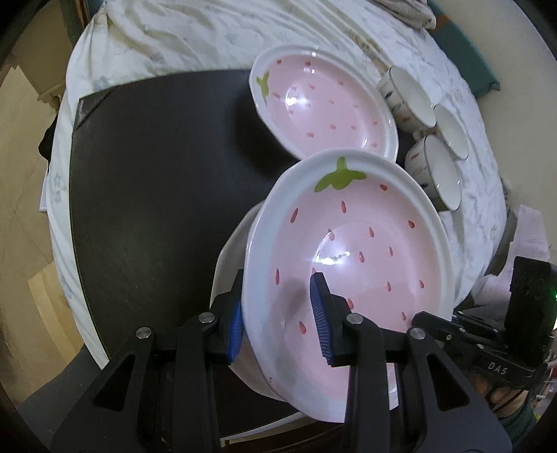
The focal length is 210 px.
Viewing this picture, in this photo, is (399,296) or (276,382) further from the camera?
(399,296)

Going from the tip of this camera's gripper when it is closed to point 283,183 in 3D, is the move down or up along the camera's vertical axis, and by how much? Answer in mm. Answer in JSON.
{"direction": "up", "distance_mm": 56}

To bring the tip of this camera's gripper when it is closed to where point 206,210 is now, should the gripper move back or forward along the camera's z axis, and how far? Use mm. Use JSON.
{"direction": "forward", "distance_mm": 40}

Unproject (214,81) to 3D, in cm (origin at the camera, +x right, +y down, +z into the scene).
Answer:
(-7.0, -15.2, 18.5)

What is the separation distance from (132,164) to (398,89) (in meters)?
0.325

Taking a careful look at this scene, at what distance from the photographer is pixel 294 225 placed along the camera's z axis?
126mm

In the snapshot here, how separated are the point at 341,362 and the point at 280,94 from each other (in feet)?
0.784

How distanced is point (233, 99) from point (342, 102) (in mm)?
143

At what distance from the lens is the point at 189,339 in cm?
6.4

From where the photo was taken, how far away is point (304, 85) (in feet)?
0.727

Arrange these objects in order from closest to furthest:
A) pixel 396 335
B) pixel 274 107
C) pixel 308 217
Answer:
pixel 396 335
pixel 308 217
pixel 274 107

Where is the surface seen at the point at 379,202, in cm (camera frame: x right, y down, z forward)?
(8.0, -1.7, 16.0)

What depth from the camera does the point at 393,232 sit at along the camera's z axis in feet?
0.541

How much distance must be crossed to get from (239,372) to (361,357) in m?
0.118

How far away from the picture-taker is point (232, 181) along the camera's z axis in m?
0.181

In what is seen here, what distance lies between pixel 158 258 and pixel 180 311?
0.046m

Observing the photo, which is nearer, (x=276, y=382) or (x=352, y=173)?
(x=276, y=382)

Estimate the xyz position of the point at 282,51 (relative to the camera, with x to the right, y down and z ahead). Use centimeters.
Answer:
(0.2, -20.3, 19.2)

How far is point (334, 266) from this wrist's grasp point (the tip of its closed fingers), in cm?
4.1

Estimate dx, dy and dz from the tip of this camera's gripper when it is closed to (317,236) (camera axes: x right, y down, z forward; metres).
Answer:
(0.025, -0.027, 0.009)

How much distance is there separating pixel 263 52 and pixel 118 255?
244mm

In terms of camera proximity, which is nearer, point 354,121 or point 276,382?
point 276,382

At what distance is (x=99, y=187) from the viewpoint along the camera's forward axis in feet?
0.444

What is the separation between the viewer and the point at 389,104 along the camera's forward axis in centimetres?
24.2

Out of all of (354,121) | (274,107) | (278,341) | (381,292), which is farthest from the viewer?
(354,121)

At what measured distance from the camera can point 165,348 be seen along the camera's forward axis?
0.062 meters

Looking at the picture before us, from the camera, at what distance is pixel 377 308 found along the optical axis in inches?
6.01
